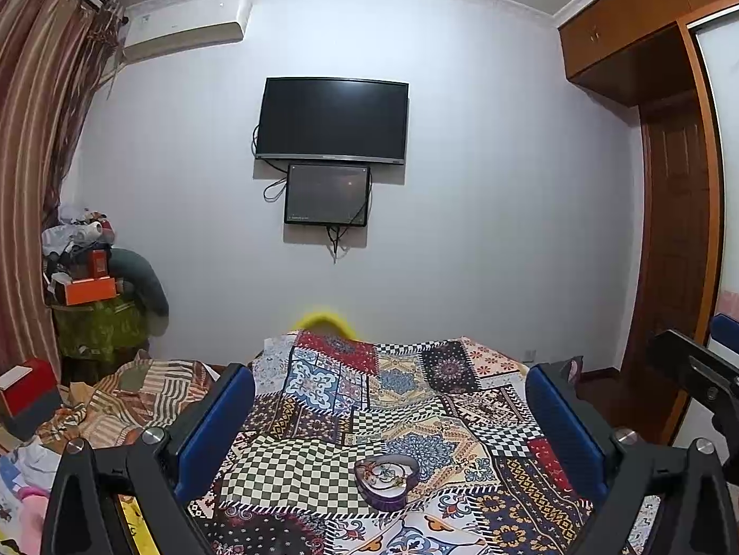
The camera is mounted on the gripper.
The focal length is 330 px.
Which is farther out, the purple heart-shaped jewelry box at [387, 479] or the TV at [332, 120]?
The TV
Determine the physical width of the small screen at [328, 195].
Approx. 40 cm
